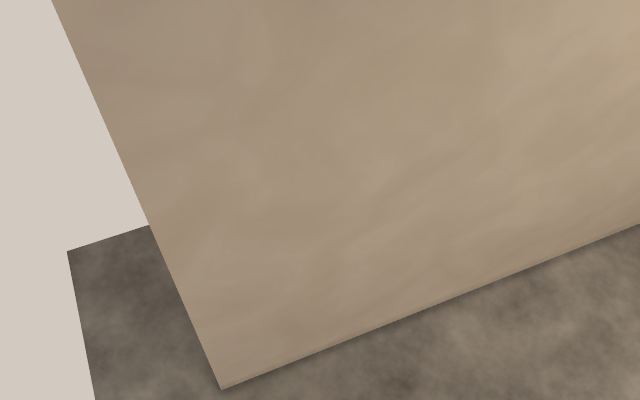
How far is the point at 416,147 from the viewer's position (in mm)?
1414

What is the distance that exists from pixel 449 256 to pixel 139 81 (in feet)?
4.614

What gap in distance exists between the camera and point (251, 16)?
3.025 ft

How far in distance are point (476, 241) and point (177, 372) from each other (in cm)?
123.9

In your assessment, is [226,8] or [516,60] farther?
[516,60]

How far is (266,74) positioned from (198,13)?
0.611 ft

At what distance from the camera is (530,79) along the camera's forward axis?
4.517ft

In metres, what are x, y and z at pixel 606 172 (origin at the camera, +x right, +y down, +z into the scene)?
(0.998, -0.096, 2.021)

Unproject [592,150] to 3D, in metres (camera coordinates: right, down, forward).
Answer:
(0.860, -0.156, 1.831)

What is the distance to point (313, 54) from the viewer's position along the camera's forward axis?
1039mm

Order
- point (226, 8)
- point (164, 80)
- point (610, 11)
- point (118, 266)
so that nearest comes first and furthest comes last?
point (226, 8), point (164, 80), point (610, 11), point (118, 266)

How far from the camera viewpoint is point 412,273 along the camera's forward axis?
2.046 m

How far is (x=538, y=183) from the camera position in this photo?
1.866 m

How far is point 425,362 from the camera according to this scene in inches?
89.87

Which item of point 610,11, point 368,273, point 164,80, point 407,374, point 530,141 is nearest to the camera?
point 164,80

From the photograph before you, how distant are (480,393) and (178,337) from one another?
1202 mm

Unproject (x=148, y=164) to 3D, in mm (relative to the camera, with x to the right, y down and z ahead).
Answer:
(-323, -67, 1093)

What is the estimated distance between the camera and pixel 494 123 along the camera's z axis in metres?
1.469

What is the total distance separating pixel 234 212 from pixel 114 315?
131.6cm

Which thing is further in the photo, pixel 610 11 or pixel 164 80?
pixel 610 11

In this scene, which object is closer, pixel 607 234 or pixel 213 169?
pixel 213 169

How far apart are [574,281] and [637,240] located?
394 millimetres

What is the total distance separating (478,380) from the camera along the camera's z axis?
7.364ft
